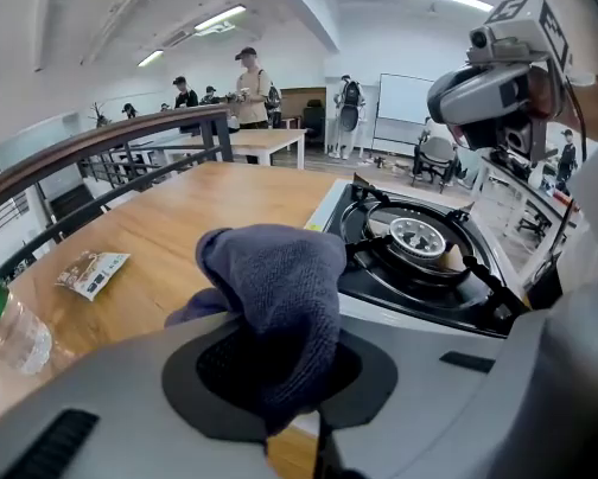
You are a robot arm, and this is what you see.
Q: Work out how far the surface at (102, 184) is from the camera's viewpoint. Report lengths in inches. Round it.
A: 83 in
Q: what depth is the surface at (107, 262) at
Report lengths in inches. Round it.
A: 8 in
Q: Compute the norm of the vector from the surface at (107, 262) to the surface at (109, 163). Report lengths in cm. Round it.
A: 312 cm
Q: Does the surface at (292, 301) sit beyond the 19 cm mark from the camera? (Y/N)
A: N
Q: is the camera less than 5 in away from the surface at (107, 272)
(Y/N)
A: N
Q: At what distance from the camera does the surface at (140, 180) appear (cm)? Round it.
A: 50 cm
